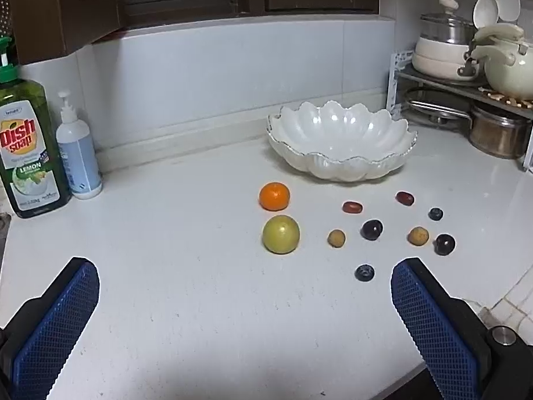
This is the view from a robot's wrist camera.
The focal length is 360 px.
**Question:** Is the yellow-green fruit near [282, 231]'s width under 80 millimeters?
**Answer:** Yes

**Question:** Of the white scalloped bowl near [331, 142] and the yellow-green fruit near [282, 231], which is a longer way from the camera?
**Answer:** The white scalloped bowl

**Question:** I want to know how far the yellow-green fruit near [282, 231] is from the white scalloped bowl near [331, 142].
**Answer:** 0.341 meters

